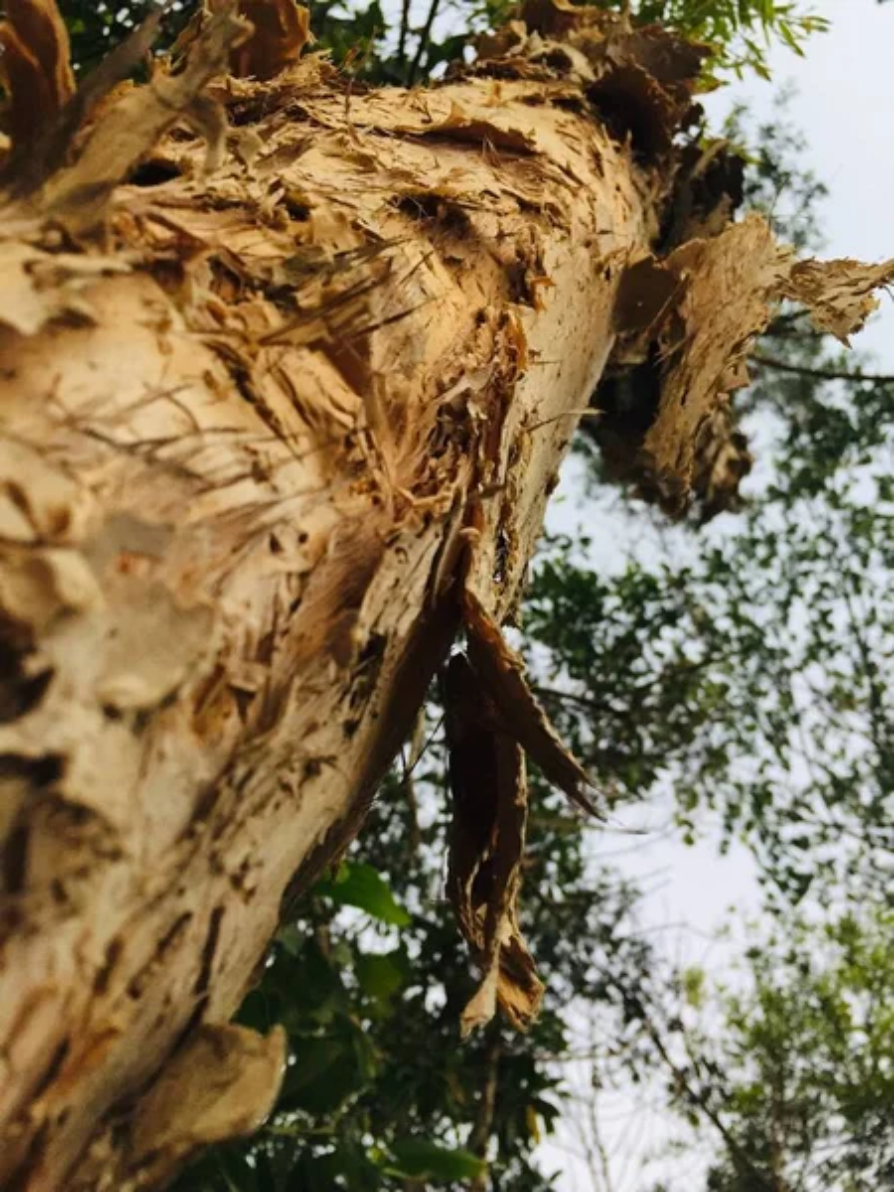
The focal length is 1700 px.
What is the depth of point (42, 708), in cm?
62.1
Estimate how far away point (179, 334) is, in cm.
70.7
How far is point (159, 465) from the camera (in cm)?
66.9
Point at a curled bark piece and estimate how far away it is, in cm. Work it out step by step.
Pixel: (487, 849)
Edge pixels: (459, 654), (519, 1028)
Size in pixels = √((519 − 459)² + (1028 − 654)²) = 379 px
Actual size ≈ 19.1 cm
Distance from the camera = focal length × actual size / size in pixels = 1700 × 19.1 / 379 = 85.7 cm
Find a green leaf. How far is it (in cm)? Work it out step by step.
Pixel: (434, 1161)
Edge pixels: (392, 1153), (485, 1169)
Size in pixels = √((485 − 392)² + (1169 − 1153)²) = 94 px
Actual size ≈ 6.6 cm
Distance from the camera = focal length × actual size / size in pixels = 1700 × 6.6 / 94 = 119.4 cm
